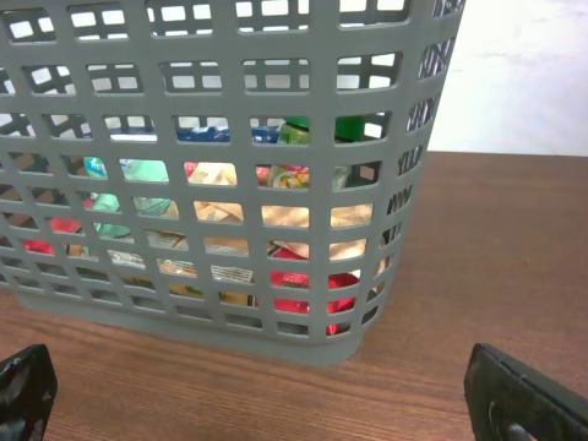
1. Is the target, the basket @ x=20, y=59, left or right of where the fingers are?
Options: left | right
left
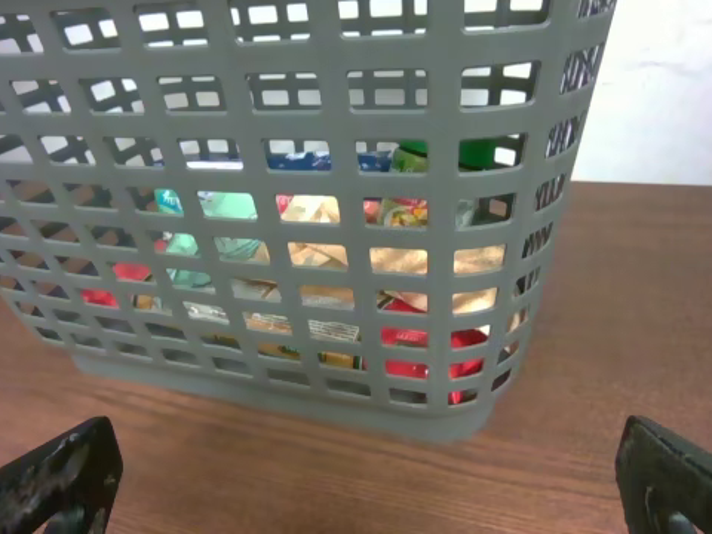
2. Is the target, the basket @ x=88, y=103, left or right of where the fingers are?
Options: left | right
left
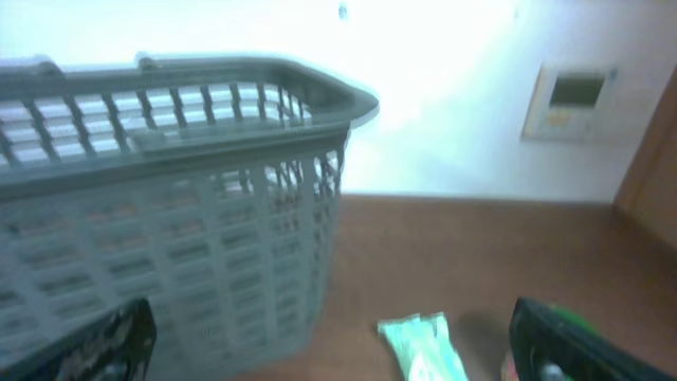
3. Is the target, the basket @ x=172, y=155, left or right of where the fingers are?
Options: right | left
left
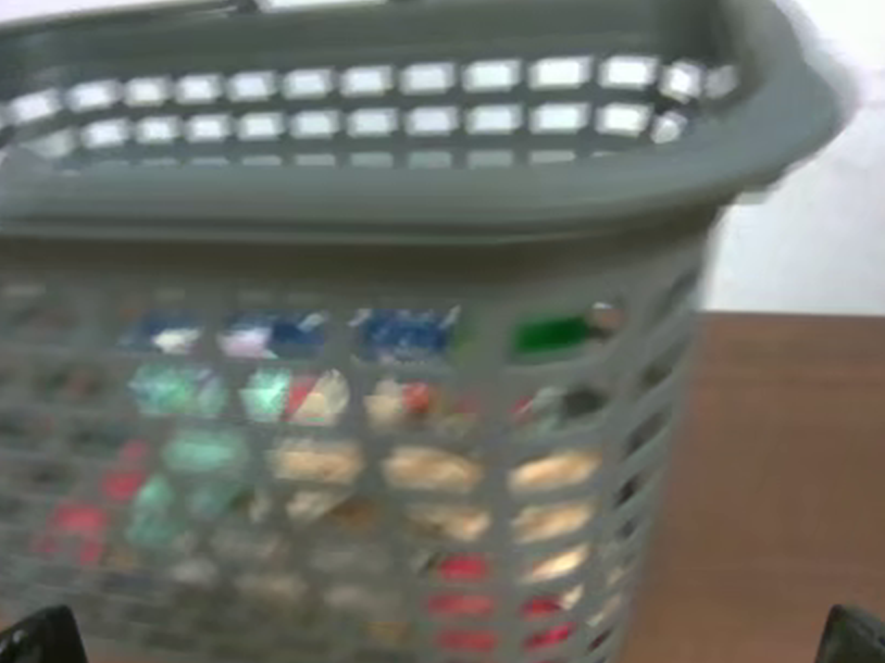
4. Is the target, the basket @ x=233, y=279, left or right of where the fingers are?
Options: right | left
left
